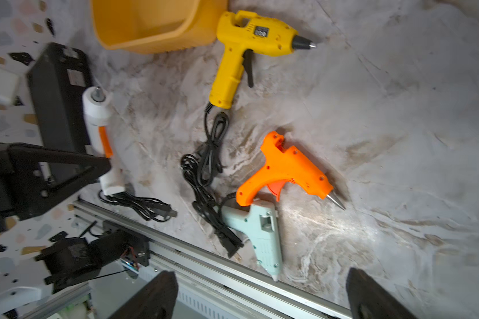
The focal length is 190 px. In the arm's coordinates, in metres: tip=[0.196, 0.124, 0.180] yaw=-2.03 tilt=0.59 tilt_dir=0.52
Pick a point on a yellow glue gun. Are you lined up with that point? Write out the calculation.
Yellow glue gun: at (267, 37)
Where the gripper would land: (326, 199)
Error right in the picture ~ -0.072 m
Error up in the picture ~ 0.172 m
Picture right, in the arm's axes = (cos(yaw), sin(yaw)) = (cos(-2.03), sin(-2.03)) = (-0.443, -0.896)
Picture up, in the arm's axes = (-sin(yaw), cos(yaw)) = (0.896, -0.443)
Move = error right * picture right + error up * picture up = -0.072 * (-0.443, -0.896) + 0.172 * (0.896, -0.443) = (0.186, -0.012) m
Target = tip + move = (0.196, 0.124) + (0.186, -0.012) = (0.382, 0.112) m
Distance to move = sqrt(0.186**2 + (-0.012)**2) = 0.186 m
Lined up (within 0.02 m)? 0.186 >= 0.02, so no
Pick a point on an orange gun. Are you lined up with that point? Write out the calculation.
Orange gun: at (288, 167)
Where the gripper would land: (326, 199)
Error right in the picture ~ -0.045 m
Error up in the picture ~ 0.032 m
Picture right, in the arm's axes = (cos(yaw), sin(yaw)) = (cos(-2.03), sin(-2.03)) = (-0.443, -0.896)
Picture up, in the arm's axes = (-sin(yaw), cos(yaw)) = (0.896, -0.443)
Move = error right * picture right + error up * picture up = -0.045 * (-0.443, -0.896) + 0.032 * (0.896, -0.443) = (0.049, 0.026) m
Target = tip + move = (0.196, 0.124) + (0.049, 0.026) = (0.245, 0.150) m
Distance to move = sqrt(0.049**2 + 0.026**2) = 0.055 m
Lined up (within 0.02 m)? 0.055 >= 0.02, so no
